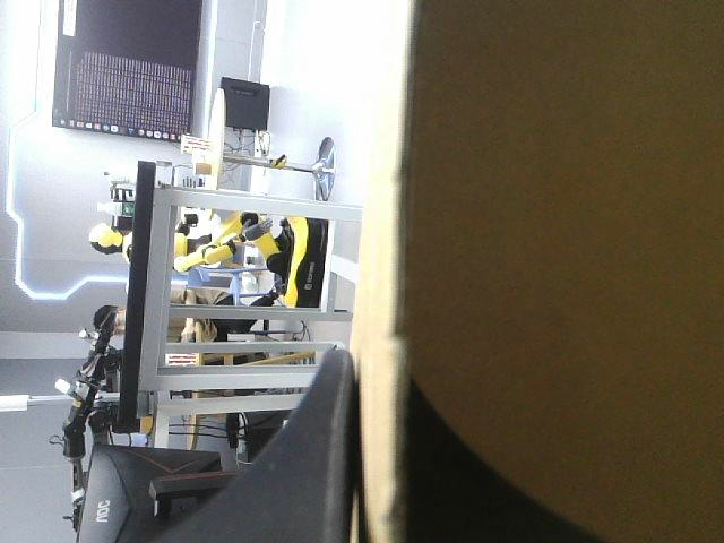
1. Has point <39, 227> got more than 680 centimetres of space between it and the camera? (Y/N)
N
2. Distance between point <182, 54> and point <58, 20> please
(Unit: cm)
My estimate is 81.7 centimetres.
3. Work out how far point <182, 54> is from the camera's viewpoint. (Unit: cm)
About 412.7 centimetres.
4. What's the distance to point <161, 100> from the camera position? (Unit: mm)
The depth is 4115 millimetres.
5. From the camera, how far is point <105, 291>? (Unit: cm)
Depth: 413.7 centimetres.
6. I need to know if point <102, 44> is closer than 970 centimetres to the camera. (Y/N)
Y
